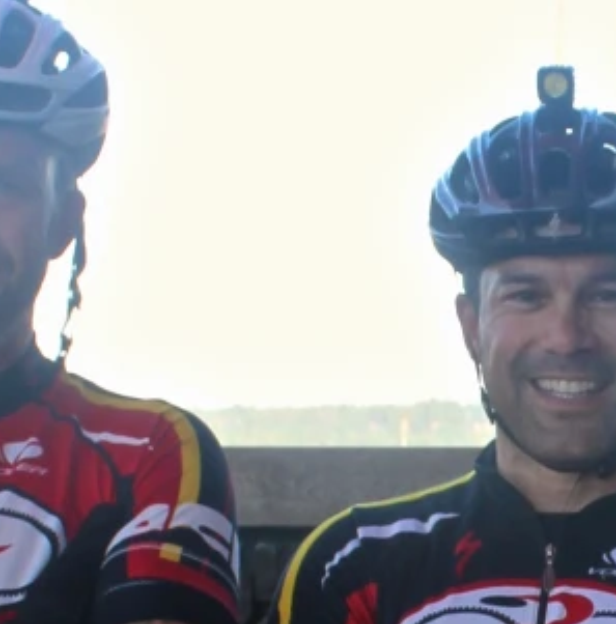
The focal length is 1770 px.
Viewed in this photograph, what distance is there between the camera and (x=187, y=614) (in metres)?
2.85

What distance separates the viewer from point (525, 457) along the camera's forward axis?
3.23 meters

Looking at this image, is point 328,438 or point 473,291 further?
point 328,438

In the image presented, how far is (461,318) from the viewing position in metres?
3.44

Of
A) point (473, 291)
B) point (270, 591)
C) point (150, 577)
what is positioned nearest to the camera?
point (150, 577)

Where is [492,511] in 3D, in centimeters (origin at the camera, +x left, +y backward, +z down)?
(-33, -315, 35)

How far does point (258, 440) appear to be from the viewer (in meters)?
4.56

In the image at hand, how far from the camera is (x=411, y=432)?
4.97 metres

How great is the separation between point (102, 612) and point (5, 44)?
1070mm

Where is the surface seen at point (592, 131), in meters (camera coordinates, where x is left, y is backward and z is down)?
(-0.54, -3.42, -0.34)

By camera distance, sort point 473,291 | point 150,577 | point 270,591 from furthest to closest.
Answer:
point 270,591
point 473,291
point 150,577

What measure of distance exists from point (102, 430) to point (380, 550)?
0.53 m

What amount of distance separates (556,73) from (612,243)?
1.60 feet

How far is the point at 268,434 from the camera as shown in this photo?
4.91m

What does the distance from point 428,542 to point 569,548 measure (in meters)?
0.24

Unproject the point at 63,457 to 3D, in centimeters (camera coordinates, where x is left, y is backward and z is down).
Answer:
(42, -305, 25)

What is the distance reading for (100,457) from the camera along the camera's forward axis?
3057mm

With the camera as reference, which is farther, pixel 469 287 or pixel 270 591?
pixel 270 591

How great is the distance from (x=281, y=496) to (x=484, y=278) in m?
1.22

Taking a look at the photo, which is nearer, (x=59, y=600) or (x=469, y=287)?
(x=59, y=600)

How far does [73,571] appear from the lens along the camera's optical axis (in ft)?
9.55

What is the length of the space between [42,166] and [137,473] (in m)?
0.59

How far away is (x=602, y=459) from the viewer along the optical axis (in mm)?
3157
